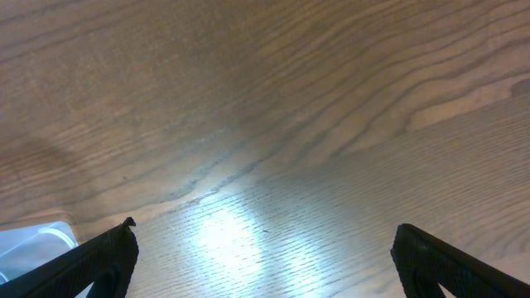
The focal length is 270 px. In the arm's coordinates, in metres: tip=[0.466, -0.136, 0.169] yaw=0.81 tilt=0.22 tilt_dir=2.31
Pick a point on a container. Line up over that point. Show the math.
Container: at (30, 243)
Spot straight below the gripper: (260, 145)
Error right in the image: about -0.259 m
Error up in the image: about -0.115 m
Image right, in the arm's axes = (cos(yaw), sin(yaw)) = (cos(0.81), sin(0.81)) = (0.689, 0.724)
Image up, in the arm's axes = (-sin(yaw), cos(yaw)) = (-0.724, 0.689)
Move = error right * image right + error up * image up = -0.259 * (0.689, 0.724) + (-0.115) * (-0.724, 0.689) = (-0.095, -0.267) m
Goal = tip + move = (0.466, -0.136) + (-0.095, -0.267) = (0.371, -0.403) m
Distance to move = sqrt((-0.095)^2 + (-0.267)^2) = 0.283 m
Lined up before moving (within 0.02 m)? 0.283 >= 0.02, so no
